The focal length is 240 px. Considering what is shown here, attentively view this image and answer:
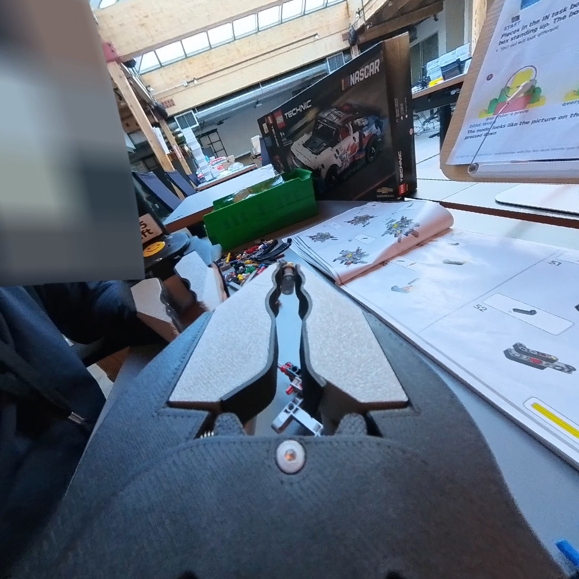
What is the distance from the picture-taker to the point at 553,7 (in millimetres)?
259

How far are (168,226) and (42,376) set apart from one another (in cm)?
65.6

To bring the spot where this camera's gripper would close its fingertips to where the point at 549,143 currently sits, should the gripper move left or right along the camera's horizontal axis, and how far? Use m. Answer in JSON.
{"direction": "right", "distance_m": 0.279}

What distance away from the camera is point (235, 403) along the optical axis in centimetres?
6.5

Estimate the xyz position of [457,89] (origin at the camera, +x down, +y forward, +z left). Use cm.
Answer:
(-140.3, 170.1, -117.5)

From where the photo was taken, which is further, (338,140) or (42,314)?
(338,140)

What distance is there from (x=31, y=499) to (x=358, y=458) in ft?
1.107

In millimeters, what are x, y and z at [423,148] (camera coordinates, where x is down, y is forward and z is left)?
(-2133, 3675, -2028)

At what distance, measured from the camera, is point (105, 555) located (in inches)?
1.49

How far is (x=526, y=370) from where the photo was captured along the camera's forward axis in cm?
16.7

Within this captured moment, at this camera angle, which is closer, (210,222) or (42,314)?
(42,314)

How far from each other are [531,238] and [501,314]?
148 millimetres

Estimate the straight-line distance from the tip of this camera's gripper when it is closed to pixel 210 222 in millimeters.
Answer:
497

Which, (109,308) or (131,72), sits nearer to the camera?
(109,308)

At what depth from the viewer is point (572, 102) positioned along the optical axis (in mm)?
246

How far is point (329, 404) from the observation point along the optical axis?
0.228ft

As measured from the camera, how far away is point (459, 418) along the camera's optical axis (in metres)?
0.061

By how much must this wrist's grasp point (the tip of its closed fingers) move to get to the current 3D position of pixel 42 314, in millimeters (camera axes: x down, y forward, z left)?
(45, 158, 315)

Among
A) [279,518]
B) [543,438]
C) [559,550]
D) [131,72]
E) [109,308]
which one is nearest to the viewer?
[279,518]

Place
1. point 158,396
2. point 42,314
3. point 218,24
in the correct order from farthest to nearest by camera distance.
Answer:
point 218,24, point 42,314, point 158,396

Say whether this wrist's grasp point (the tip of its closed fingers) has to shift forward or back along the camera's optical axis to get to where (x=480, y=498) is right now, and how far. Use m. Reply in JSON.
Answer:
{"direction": "back", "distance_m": 0.105}

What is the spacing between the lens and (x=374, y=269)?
1.092 feet

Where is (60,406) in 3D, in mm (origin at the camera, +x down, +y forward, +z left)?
(128, 264, 249)

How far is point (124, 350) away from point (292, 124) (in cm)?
94.1

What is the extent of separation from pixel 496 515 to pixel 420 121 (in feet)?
20.629

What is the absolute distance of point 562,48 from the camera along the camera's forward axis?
254mm

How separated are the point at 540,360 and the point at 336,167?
1.893 ft
